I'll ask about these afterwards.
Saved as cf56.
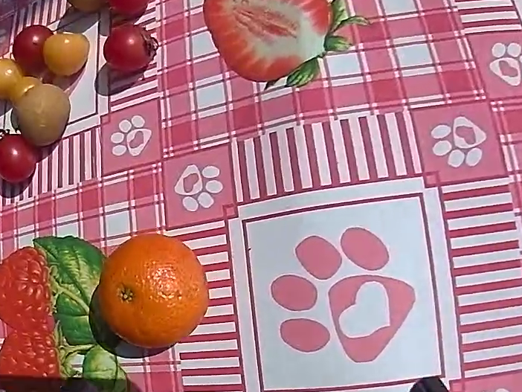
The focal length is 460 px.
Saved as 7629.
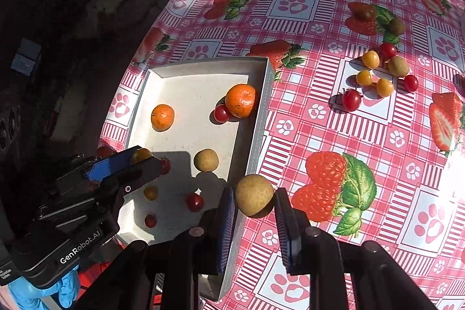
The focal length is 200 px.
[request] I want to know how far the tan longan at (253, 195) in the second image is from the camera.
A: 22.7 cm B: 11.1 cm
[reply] B
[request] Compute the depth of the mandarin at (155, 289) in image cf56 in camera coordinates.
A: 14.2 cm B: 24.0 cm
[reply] A
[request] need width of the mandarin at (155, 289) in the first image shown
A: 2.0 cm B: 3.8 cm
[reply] B
